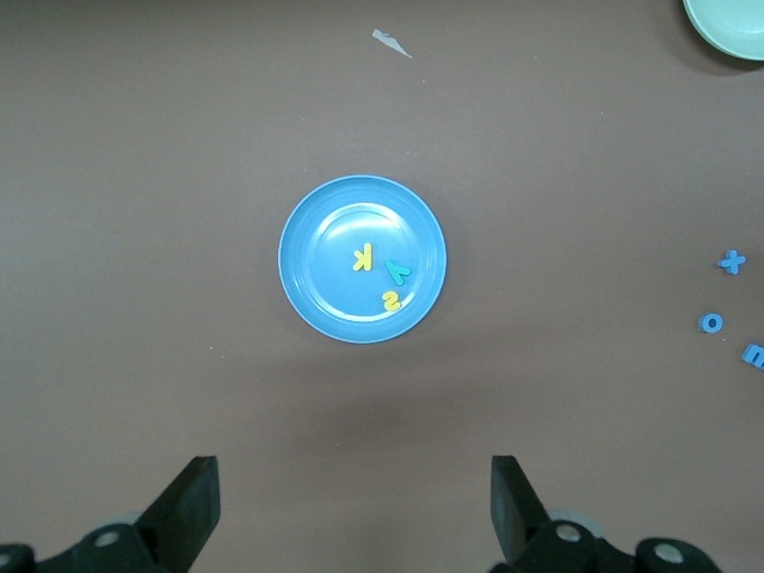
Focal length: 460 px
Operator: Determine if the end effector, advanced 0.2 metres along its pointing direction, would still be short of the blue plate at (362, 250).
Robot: Yes
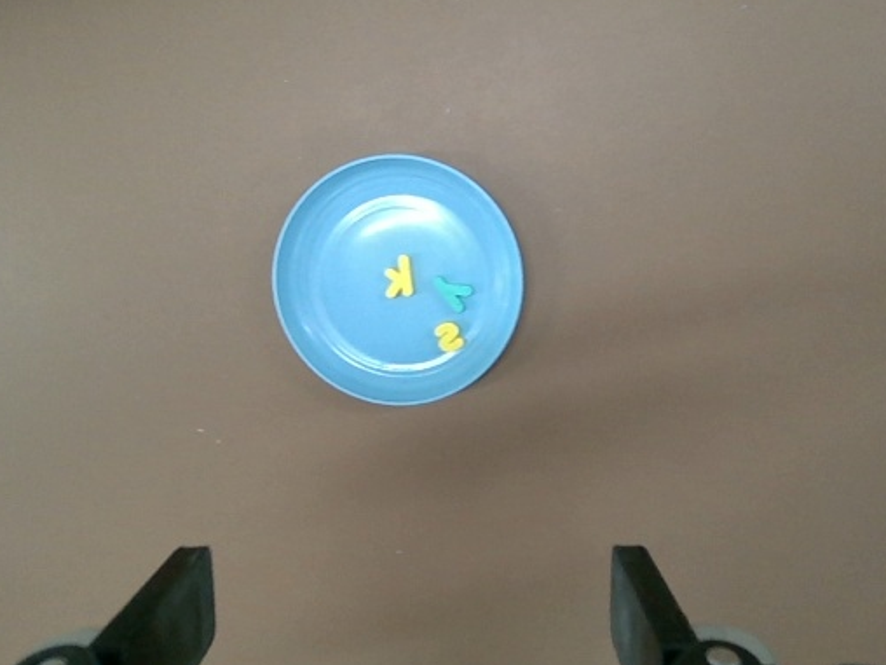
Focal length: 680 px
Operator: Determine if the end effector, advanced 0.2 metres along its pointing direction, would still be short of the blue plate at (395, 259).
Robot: Yes
